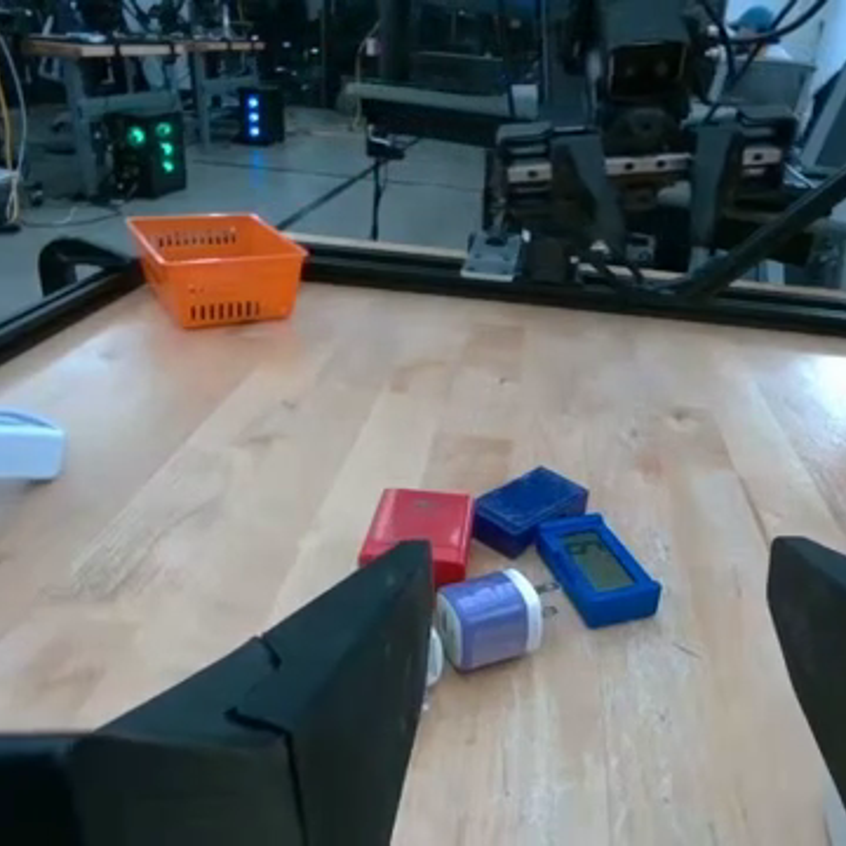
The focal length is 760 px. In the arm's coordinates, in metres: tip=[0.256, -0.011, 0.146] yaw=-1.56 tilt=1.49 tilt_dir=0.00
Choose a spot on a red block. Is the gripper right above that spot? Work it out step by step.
Red block: pixel (419, 515)
Going straight down, the gripper lands: below the image
Gap right in the image: about -0.049 m
Gap up in the image: about 0.215 m
Image right, in the arm's axes = (cos(yaw), sin(yaw)) = (cos(-1.56), sin(-1.56)) = (0.011, -1.000)
Image up, in the arm's axes = (-sin(yaw), cos(yaw)) = (1.000, 0.011)
Move = gap right * image right + gap up * image up = -0.049 * (0.011, -1.000) + 0.215 * (1.000, 0.011) = (0.214, 0.051) m
New position = tip + move = (0.256, -0.011) + (0.214, 0.051) = (0.470, 0.040) m
Length of the move = sqrt(0.214^2 + 0.051^2) = 0.220 m
Lined up (within 0.02 m)? 0.220 >= 0.02, so no
